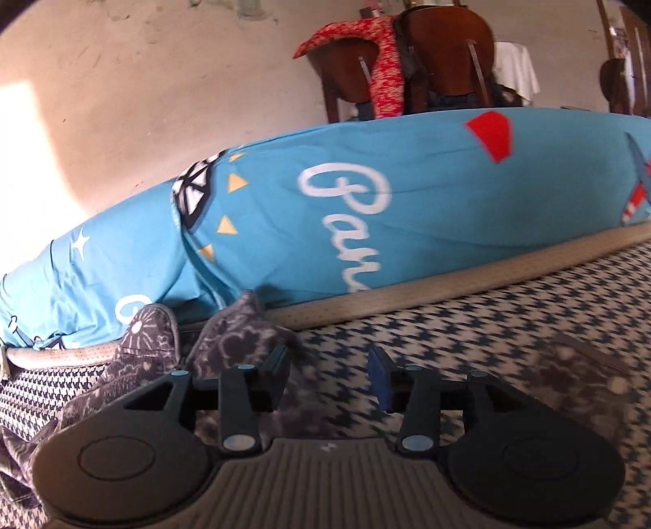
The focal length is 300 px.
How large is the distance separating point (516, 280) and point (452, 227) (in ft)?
0.297

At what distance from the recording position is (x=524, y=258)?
0.284 metres

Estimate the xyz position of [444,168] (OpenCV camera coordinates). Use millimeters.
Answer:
(115, -113, 271)

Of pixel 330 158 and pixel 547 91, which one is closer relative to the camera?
pixel 330 158

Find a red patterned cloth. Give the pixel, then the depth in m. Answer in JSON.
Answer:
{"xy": [387, 73], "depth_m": 0.818}

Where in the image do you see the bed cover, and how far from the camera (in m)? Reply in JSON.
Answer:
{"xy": [488, 326], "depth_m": 0.243}

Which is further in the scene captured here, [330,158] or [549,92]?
[549,92]

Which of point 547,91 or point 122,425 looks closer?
point 122,425

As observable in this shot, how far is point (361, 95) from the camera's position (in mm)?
1072

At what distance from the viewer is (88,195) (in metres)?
0.673

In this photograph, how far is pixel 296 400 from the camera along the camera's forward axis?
0.633ft

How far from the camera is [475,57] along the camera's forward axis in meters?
0.666

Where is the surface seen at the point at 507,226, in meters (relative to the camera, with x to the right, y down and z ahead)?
(0.193, -0.060, 0.284)

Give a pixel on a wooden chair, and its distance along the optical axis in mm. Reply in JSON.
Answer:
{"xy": [440, 53], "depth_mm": 723}

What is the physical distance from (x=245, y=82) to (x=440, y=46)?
0.736 meters

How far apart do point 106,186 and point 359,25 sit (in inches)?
38.16

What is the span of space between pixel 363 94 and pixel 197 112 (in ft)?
2.142

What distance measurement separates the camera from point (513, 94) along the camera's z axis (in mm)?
960

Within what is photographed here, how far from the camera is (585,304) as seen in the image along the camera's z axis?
0.220 meters

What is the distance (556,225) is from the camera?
0.279 m
